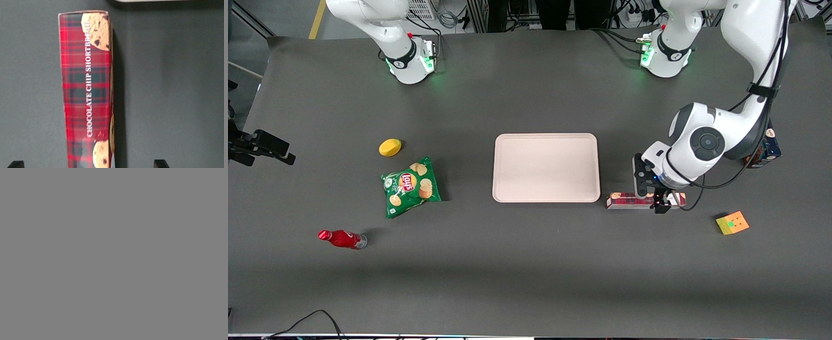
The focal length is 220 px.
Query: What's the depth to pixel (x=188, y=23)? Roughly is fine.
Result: 25 cm
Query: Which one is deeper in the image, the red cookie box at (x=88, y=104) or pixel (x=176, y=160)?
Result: pixel (x=176, y=160)
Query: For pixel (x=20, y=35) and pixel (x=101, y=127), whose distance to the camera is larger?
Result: pixel (x=20, y=35)
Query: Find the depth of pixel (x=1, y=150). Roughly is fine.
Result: 27 cm
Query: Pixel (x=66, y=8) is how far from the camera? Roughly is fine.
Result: 25 cm
